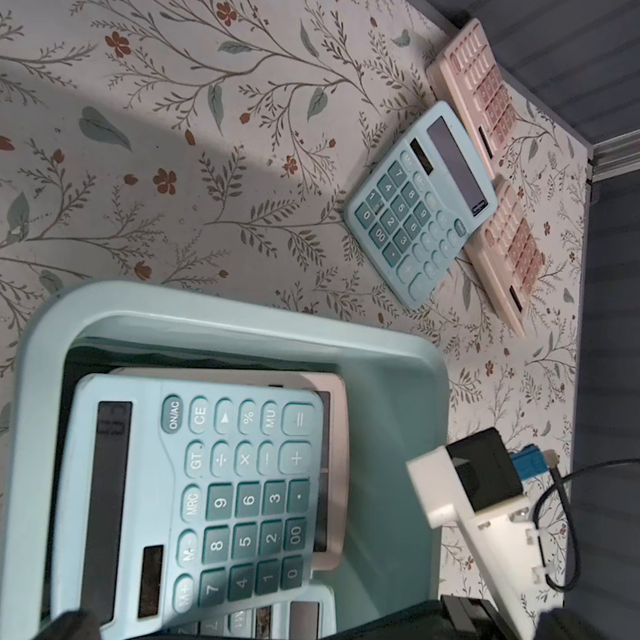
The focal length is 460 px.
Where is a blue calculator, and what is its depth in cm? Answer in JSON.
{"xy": [423, 203], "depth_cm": 43.1}
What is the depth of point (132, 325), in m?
0.181
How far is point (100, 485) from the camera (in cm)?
20.7
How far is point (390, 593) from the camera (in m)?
0.274
